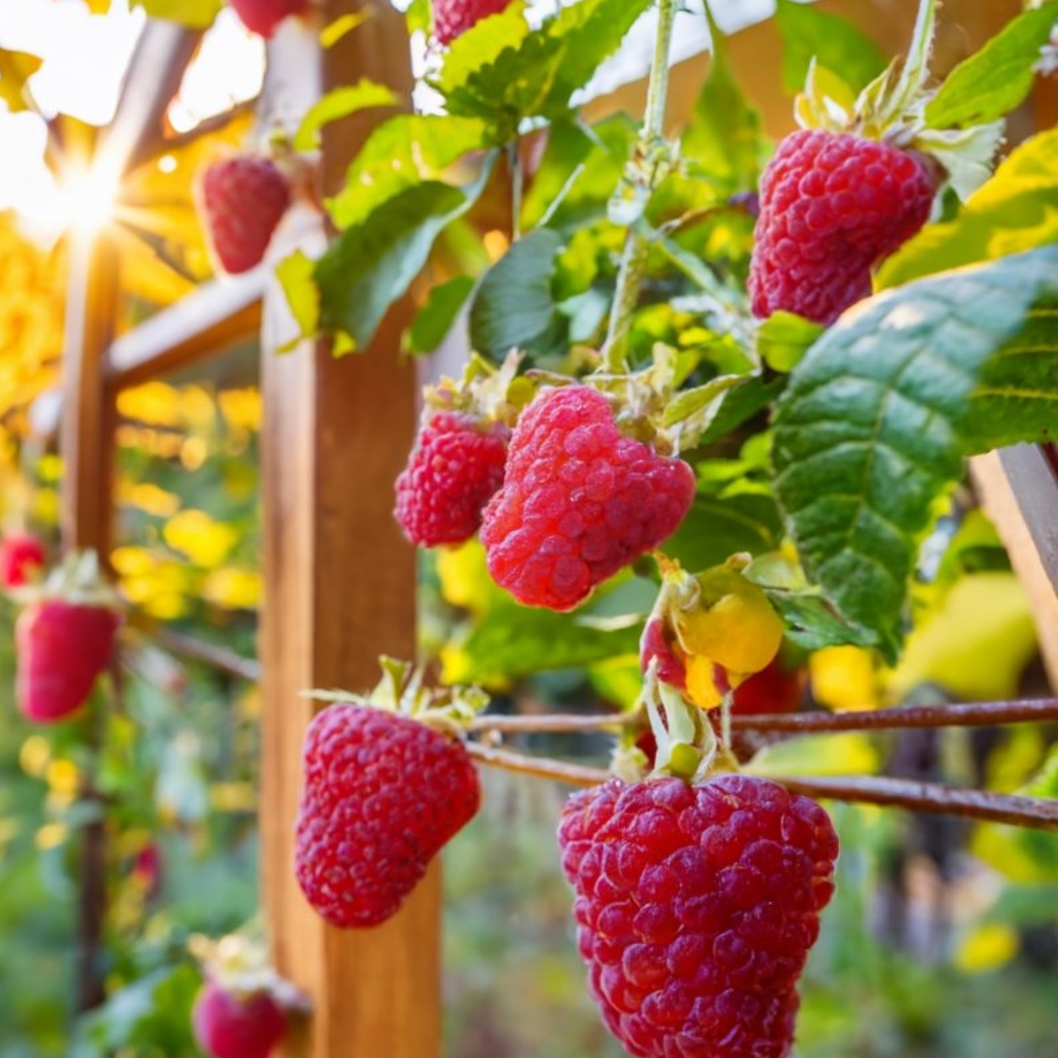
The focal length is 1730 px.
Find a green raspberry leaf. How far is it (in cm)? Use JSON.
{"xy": [385, 256], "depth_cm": 20.5}
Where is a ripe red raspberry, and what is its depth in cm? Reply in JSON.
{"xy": [698, 917], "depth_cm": 14.9}
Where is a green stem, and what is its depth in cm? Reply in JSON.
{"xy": [649, 117], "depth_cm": 16.8}
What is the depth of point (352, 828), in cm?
18.7
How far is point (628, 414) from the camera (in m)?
0.157
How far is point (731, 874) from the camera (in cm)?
14.8
